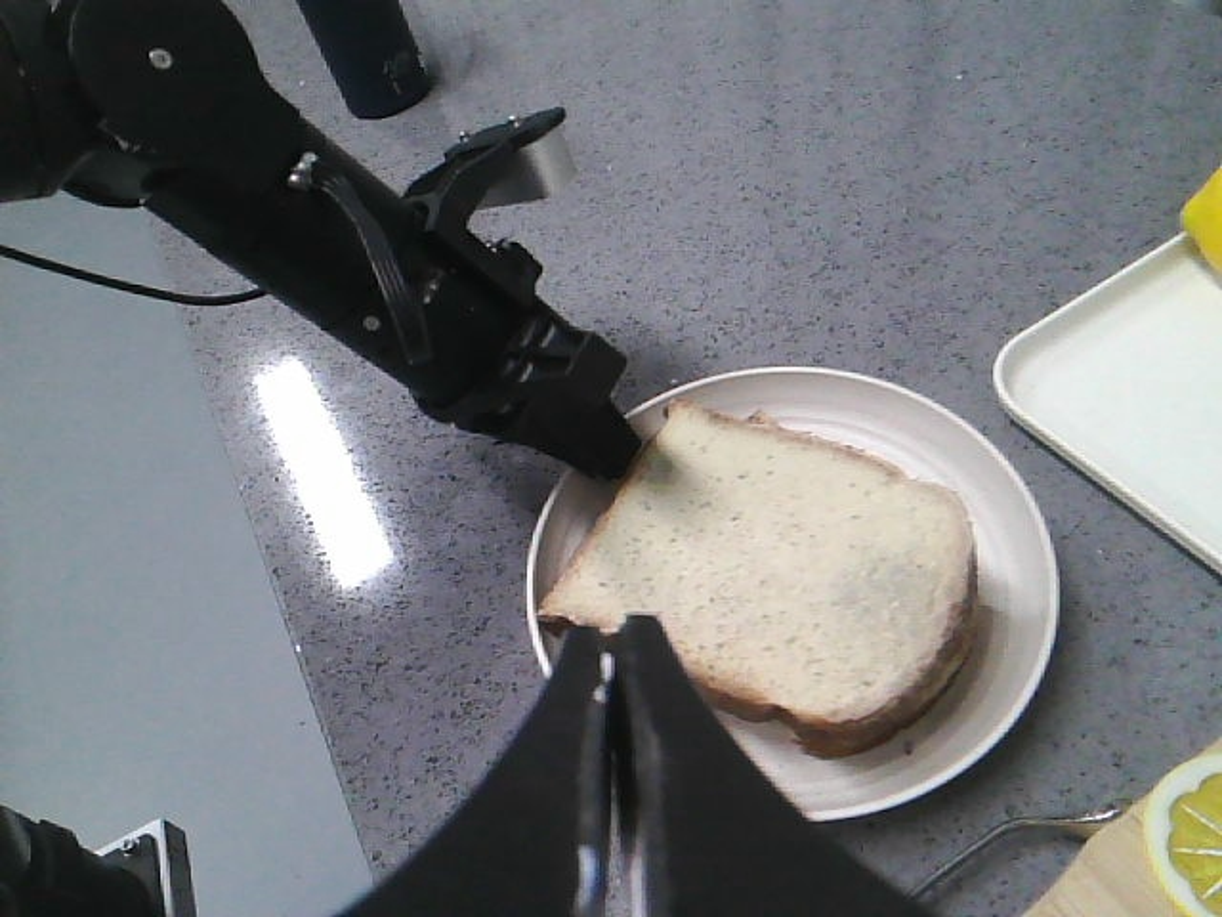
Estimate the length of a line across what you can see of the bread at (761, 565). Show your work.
Actual size ≈ 13.9 cm
Endpoints: (615, 496), (962, 660)
Size in pixels = √((962 - 615)² + (660 - 496)²) = 384 px
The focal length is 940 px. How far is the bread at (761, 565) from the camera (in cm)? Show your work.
Depth = focal length · actual size / size in pixels = 940 · 13.9 / 384 = 34.0 cm
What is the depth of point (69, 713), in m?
1.391
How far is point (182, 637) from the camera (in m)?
1.437
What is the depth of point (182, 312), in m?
0.619
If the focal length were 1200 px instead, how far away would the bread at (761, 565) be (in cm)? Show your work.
Depth = focal length · actual size / size in pixels = 1200 · 13.9 / 384 = 43.4 cm
